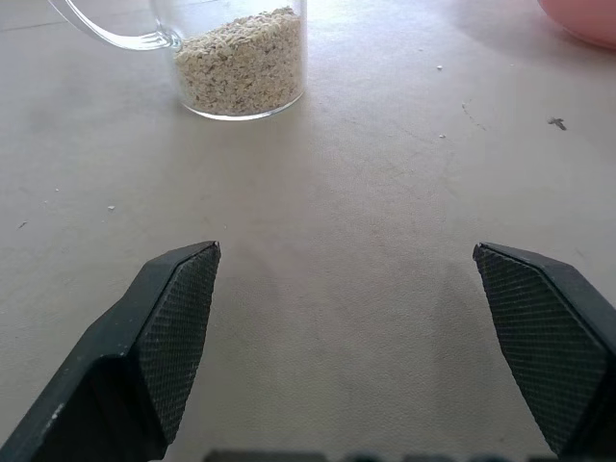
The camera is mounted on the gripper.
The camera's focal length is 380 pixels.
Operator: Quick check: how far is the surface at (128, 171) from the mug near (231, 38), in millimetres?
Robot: I'd say 68 millimetres.
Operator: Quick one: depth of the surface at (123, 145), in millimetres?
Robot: Its depth is about 164 millimetres.
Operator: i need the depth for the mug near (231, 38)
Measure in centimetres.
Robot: About 15.2 centimetres.
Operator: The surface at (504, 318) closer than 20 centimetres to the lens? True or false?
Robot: True.
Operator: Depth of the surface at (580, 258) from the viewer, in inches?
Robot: 4.6 inches or so.
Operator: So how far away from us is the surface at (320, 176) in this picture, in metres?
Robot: Around 0.146 metres.
